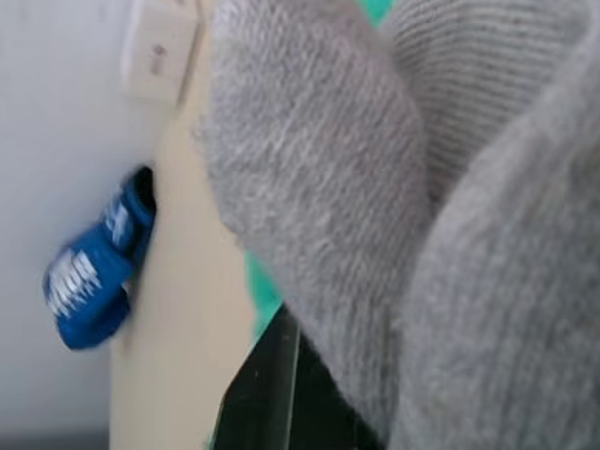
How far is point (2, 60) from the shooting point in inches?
27.89

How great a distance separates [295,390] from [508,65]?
0.043 metres

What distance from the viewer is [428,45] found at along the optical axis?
0.245 ft

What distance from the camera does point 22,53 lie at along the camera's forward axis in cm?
70.8

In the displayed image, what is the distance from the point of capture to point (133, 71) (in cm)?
73.0

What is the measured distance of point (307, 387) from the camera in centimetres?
6.4

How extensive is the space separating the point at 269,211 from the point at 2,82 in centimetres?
75.7

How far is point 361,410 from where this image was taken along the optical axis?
6.2 cm

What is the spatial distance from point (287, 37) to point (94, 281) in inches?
32.61

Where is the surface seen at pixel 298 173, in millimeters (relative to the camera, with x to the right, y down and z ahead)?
(0, -5, 62)

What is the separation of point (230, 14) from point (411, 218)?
3.1 centimetres

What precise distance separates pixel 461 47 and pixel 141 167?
0.786m

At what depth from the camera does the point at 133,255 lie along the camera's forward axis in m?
0.837

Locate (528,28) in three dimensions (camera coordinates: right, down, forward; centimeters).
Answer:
(2.6, -2.2, 6.4)

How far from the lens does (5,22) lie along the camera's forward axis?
684mm

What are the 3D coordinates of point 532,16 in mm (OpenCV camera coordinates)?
(26, -23, 64)

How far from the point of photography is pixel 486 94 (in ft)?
0.221
